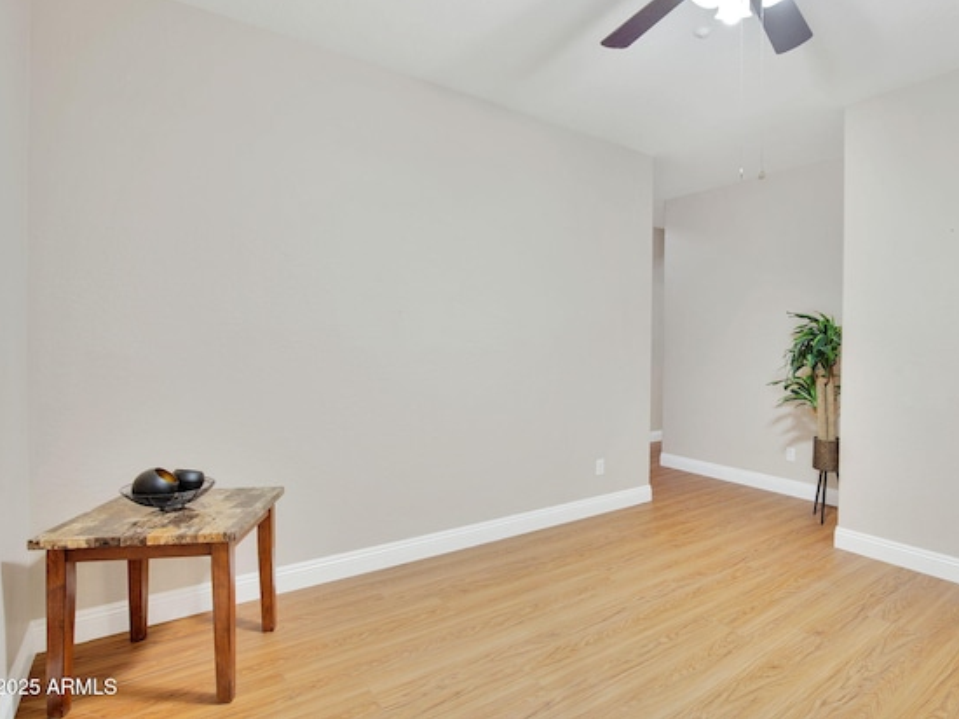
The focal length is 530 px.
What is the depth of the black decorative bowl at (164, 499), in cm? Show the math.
Edge pixels: (119, 493), (214, 483)
Real size ≈ 35.2 cm
Size in pixels = √((214 - 119)² + (493 - 483)²) = 96 px
Distance = focal length · real size / size in pixels = 530 · 35.2 / 96 = 194.3 cm
